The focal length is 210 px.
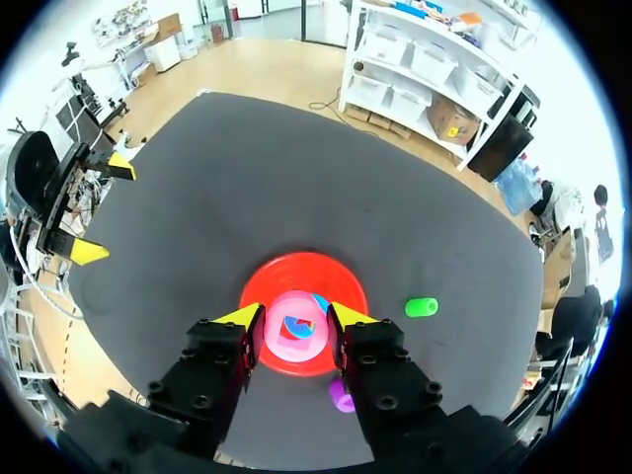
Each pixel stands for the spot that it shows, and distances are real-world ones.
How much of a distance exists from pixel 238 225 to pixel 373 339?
278 millimetres

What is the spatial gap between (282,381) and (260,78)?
2363 mm

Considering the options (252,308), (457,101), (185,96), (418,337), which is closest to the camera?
(252,308)

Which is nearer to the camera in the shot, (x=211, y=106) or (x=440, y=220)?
(x=440, y=220)

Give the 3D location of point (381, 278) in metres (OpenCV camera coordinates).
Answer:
(0.114, 0.071, 0.286)

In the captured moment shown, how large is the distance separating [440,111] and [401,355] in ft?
5.375

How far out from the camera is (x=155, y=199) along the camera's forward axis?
0.330 metres

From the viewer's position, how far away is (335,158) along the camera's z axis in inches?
14.41

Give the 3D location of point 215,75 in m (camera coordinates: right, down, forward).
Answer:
(-1.044, -1.847, 1.811)

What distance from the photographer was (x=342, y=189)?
1.119 ft

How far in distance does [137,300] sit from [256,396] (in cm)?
24.9

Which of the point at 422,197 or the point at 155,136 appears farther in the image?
the point at 155,136

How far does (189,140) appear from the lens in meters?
0.387

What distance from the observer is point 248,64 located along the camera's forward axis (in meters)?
1.883

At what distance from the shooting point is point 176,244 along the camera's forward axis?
30.0 centimetres

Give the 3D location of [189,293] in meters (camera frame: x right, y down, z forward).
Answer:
(-0.173, 0.095, 0.272)

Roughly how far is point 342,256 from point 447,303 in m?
0.201

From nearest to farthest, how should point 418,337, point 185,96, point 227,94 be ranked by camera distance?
point 418,337, point 227,94, point 185,96

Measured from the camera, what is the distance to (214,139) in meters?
0.385

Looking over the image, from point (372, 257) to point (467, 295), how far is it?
203mm

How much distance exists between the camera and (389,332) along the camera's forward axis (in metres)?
0.079

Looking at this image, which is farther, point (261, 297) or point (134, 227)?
point (134, 227)

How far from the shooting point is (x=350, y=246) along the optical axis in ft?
1.001
